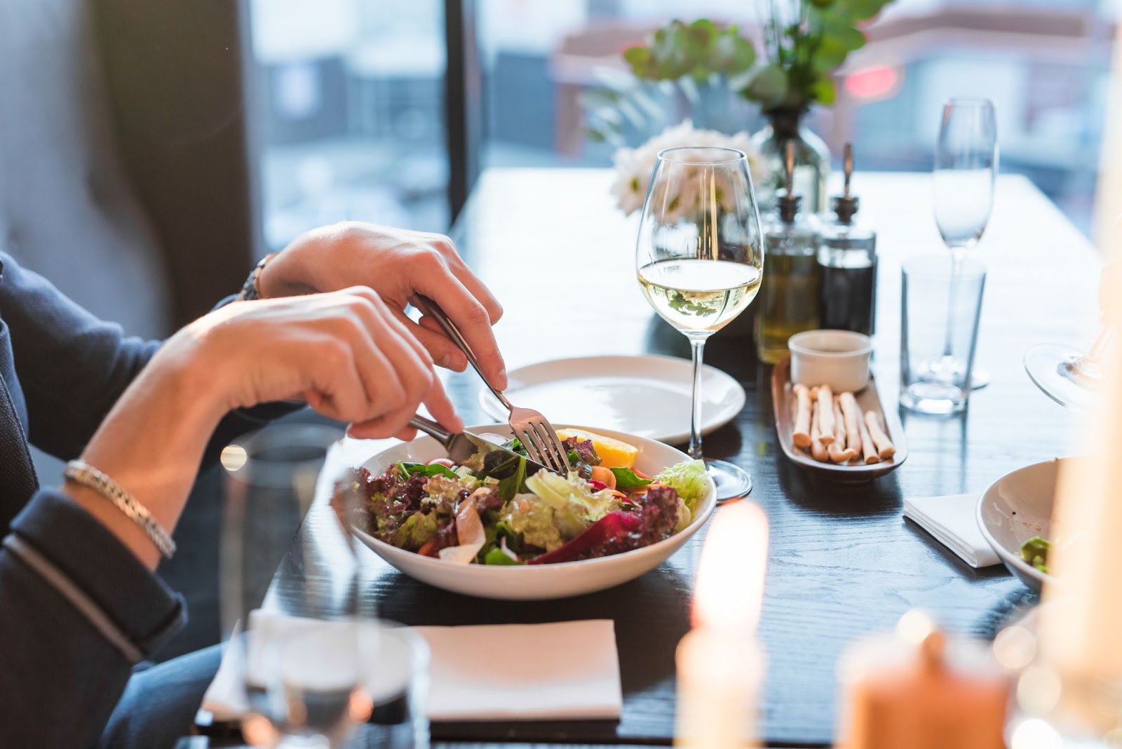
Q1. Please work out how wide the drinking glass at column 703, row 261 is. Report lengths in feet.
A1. Approximately 0.3 feet

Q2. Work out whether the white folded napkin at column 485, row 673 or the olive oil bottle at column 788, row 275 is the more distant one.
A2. The olive oil bottle

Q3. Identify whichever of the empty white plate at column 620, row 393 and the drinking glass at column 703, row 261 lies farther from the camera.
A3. The empty white plate

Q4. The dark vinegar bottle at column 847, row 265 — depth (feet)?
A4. Approximately 4.5 feet

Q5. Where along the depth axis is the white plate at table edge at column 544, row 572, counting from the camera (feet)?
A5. Approximately 3.1 feet

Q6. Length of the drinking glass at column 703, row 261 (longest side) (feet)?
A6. Approximately 0.8 feet

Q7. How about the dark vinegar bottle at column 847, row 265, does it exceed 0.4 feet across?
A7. No

